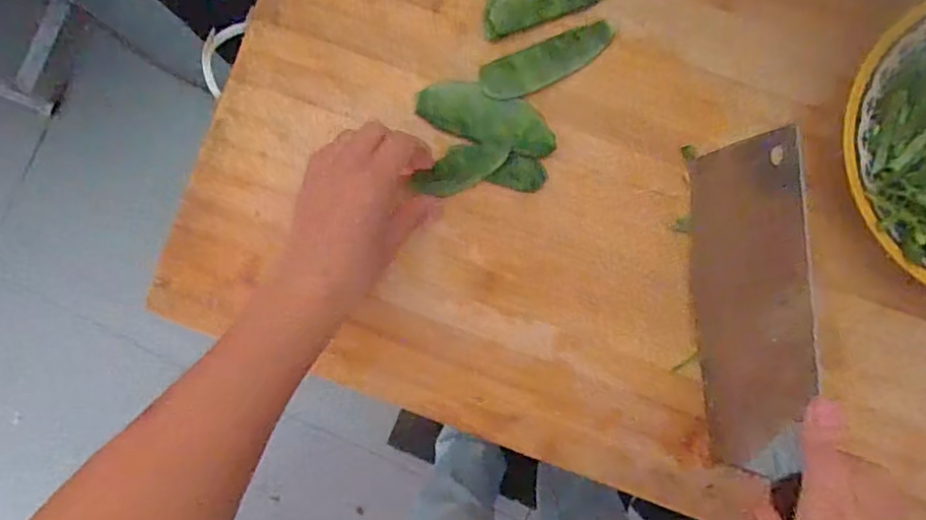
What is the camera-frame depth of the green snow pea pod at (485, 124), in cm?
39.9
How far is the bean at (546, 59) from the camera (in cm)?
39.8
